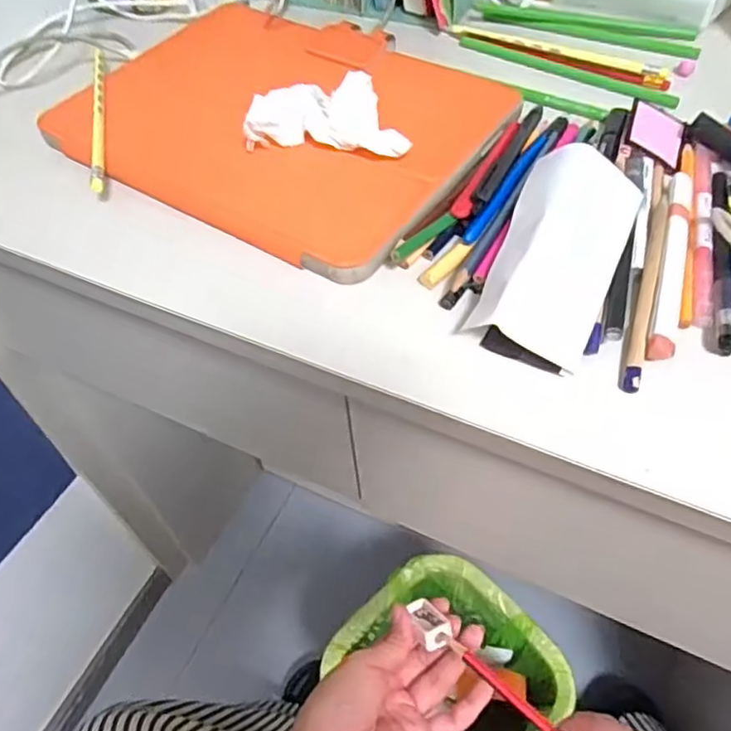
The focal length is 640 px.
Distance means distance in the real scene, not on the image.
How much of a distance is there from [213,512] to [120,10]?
28.96 inches

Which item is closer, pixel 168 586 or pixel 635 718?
pixel 635 718

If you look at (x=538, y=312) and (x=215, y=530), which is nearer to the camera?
(x=538, y=312)

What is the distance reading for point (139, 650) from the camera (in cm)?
97.4

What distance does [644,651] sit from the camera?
90.9 centimetres

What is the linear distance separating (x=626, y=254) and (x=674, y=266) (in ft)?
0.082

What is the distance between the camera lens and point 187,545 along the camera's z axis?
1028 millimetres

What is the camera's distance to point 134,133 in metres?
0.442

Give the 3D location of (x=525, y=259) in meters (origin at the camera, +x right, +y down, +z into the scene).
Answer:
(0.077, -0.051, 0.305)

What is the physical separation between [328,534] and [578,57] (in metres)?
0.792

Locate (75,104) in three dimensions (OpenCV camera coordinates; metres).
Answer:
(-0.208, -0.187, 0.456)

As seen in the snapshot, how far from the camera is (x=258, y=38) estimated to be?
492mm

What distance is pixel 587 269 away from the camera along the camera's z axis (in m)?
0.318

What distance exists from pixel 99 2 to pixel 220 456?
667 mm

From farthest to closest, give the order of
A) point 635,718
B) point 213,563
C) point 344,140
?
1. point 213,563
2. point 635,718
3. point 344,140

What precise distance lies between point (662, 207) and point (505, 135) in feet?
0.361

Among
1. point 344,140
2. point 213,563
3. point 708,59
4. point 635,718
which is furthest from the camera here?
point 213,563

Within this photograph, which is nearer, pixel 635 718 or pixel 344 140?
pixel 344 140

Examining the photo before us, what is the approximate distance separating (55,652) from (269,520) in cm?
35.5

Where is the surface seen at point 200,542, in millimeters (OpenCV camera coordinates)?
(-268, 288, 1039)

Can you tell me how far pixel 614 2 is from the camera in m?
0.500

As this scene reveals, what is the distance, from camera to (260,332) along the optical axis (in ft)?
1.529

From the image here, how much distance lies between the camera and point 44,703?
84.1cm
